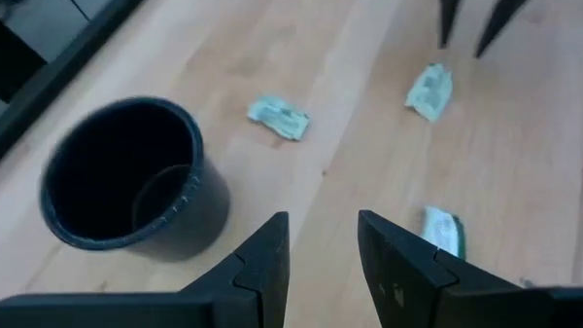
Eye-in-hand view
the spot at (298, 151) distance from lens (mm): 280
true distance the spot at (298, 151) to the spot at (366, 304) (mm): 133
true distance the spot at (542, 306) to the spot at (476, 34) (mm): 361
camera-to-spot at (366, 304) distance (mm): 220
